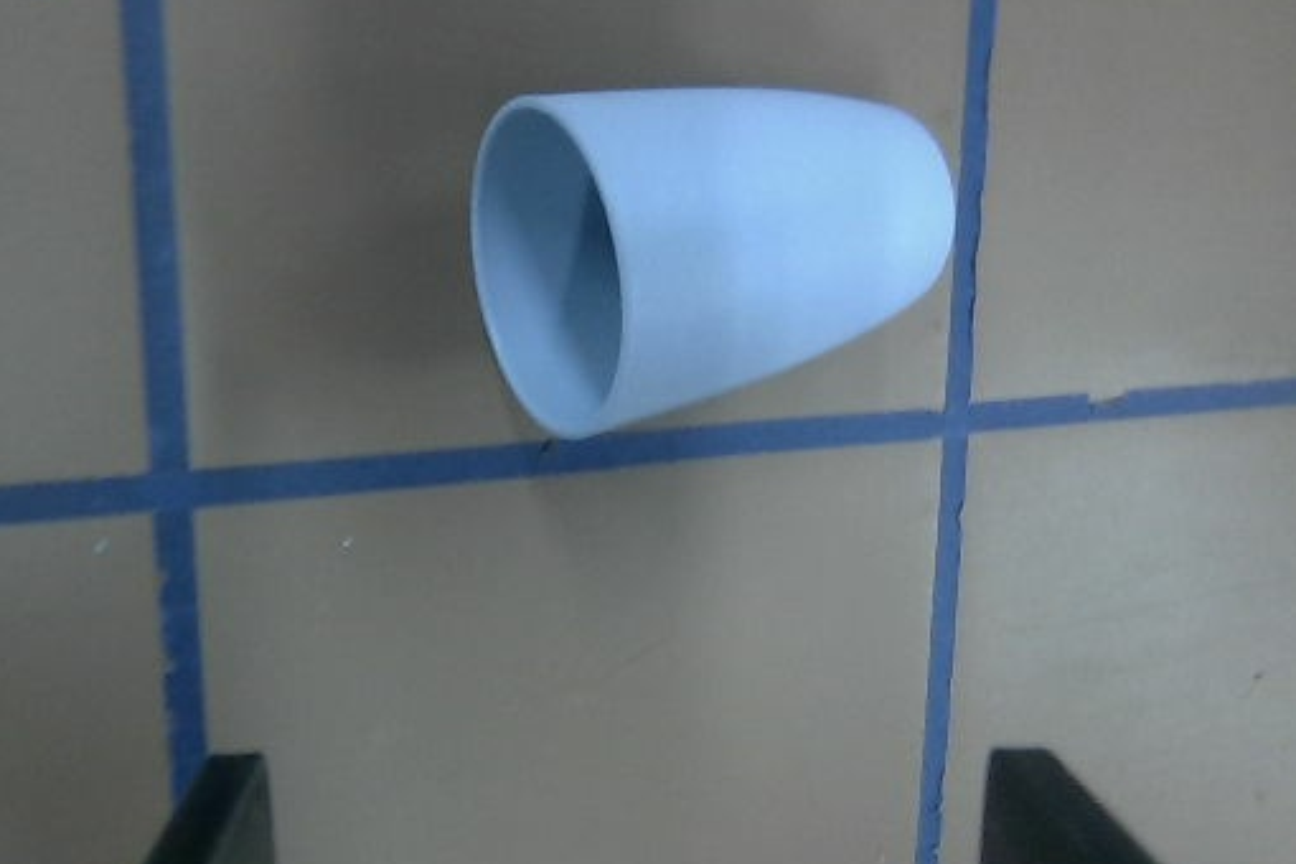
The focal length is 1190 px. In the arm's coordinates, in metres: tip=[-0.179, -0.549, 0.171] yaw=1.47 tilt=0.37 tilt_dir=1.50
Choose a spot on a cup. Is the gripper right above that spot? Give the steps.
Cup: at (679, 242)
Going straight down, the gripper lands at: (364, 526)
Offset right in the image ~ 0.053 m
Offset up in the image ~ 0.072 m
Image right, in the arm's axes = (cos(yaw), sin(yaw)) = (cos(1.47), sin(1.47)) = (0.101, 0.995)
Image up, in the arm's axes = (-sin(yaw), cos(yaw)) = (-0.995, 0.101)
Move = offset right * image right + offset up * image up = 0.053 * (0.101, 0.995) + 0.072 * (-0.995, 0.101) = (-0.066, 0.060) m
Target = tip + move = (-0.179, -0.549) + (-0.066, 0.060) = (-0.245, -0.489) m
Distance to move = sqrt((-0.066)**2 + 0.060**2) = 0.089 m
Lined up (within 0.02 m)? 0.089 >= 0.02, so no
